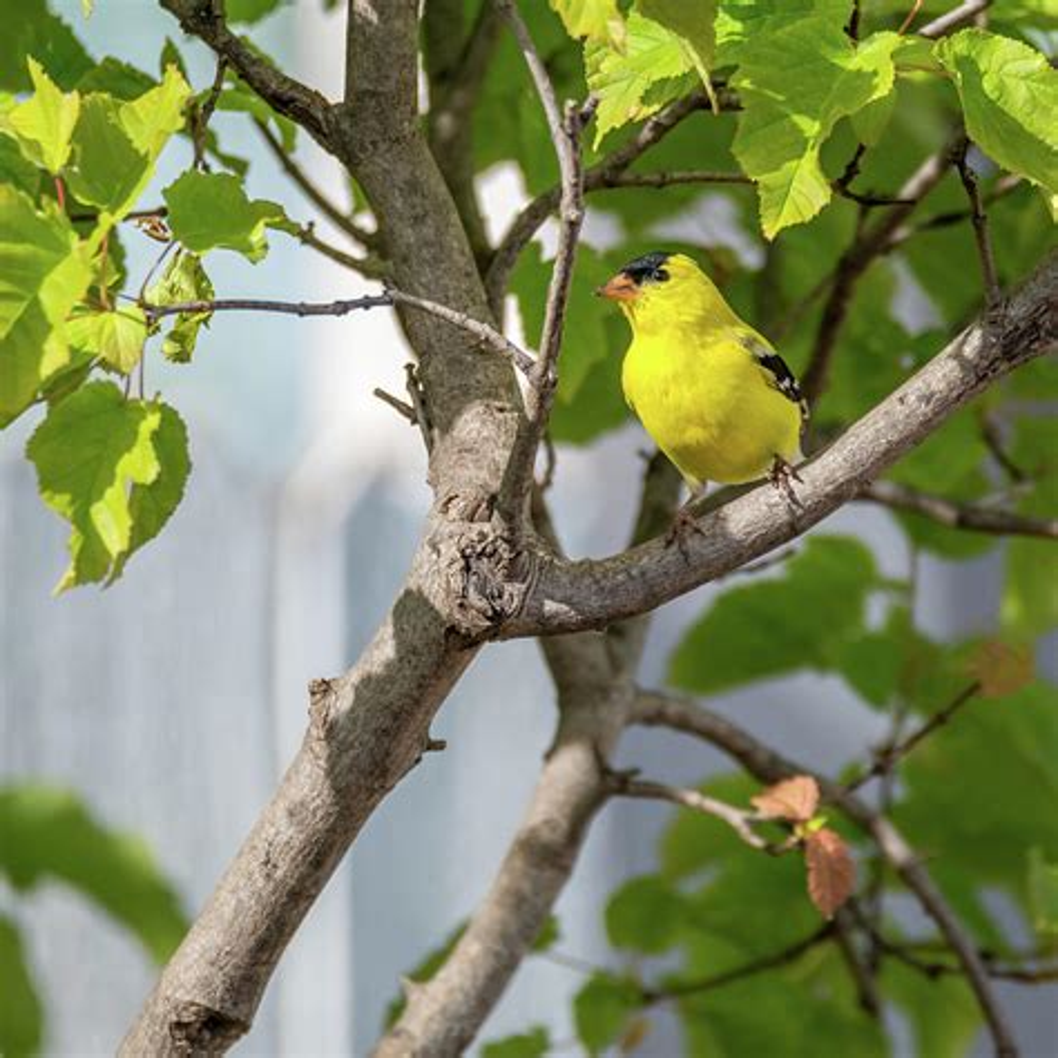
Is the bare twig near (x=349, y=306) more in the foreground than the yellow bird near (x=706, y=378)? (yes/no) Yes
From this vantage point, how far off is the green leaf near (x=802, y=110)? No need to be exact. 100 cm
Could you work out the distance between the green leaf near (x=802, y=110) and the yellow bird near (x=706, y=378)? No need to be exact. 27 cm
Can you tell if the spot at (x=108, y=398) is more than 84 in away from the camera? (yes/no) No
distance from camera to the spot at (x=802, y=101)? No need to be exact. 100 cm
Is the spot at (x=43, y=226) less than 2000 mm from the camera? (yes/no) Yes
